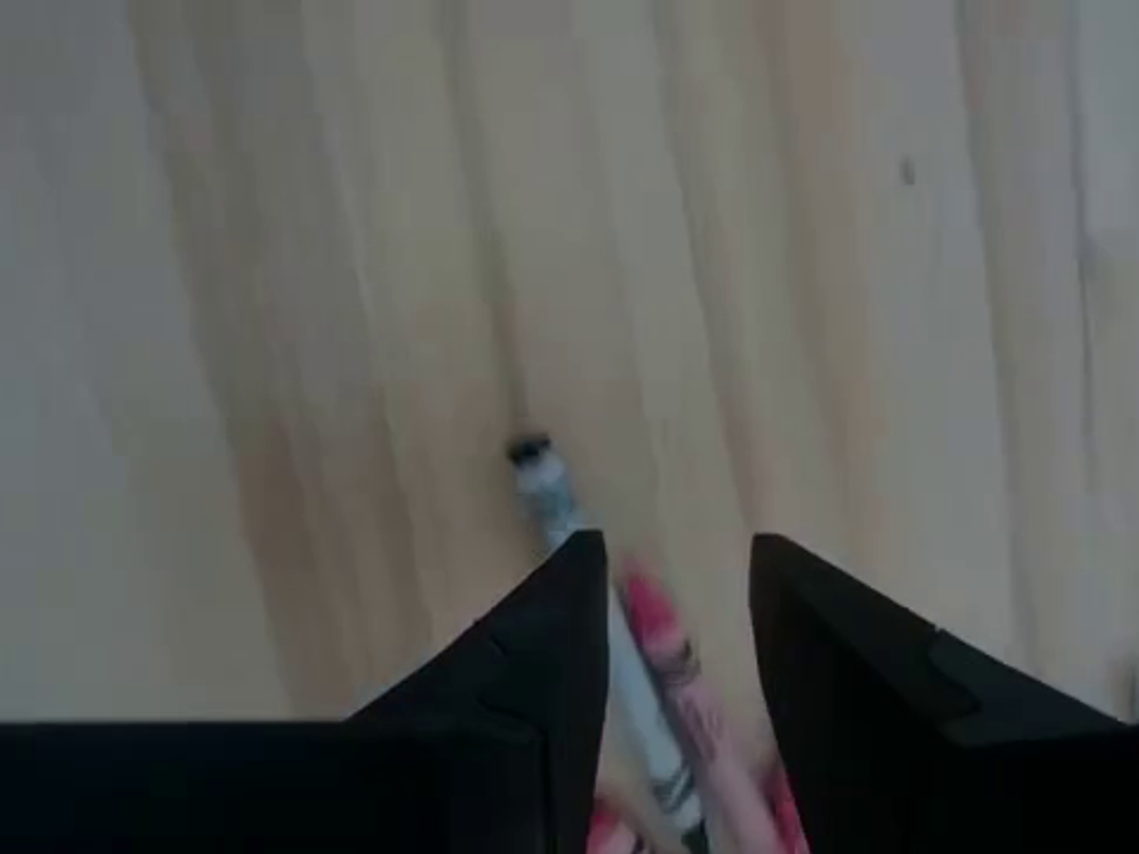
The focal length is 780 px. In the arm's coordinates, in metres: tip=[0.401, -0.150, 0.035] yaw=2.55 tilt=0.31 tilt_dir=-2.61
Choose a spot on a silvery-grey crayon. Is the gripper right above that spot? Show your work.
Silvery-grey crayon: pixel (544, 487)
Where the gripper would land: (636, 514)
Error right in the image ≈ -0.017 m
Error up in the image ≈ 0.005 m
Image right, in the arm's axes = (cos(yaw), sin(yaw)) = (cos(2.55), sin(2.55)) = (-0.830, 0.558)
Image up, in the arm's axes = (-sin(yaw), cos(yaw)) = (-0.558, -0.830)
Move = error right × image right + error up × image up = -0.017 × (-0.830, 0.558) + 0.005 × (-0.558, -0.830) = (0.011, -0.014) m
New position = tip + move = (0.401, -0.150) + (0.011, -0.014) = (0.412, -0.164) m
Length of the move = √(0.011² + (-0.014)²) = 0.018 m
Lined up (within 0.02 m)? 0.018 < 0.02, so yes
